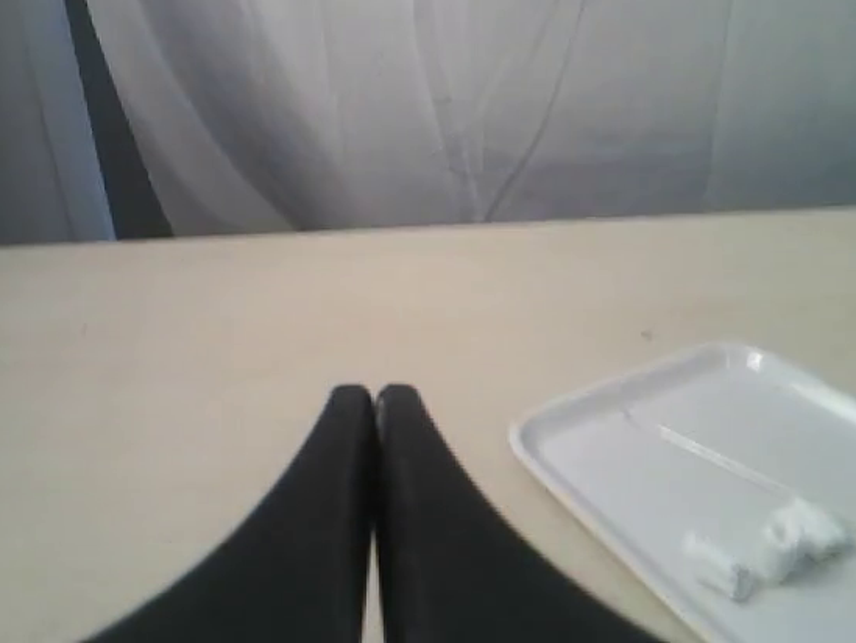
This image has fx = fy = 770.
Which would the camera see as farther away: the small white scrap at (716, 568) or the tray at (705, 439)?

The tray, it's more distant.

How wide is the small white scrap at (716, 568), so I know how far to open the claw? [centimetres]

Maybe 1.7 centimetres.

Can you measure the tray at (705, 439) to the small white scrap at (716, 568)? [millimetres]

approx 94 millimetres

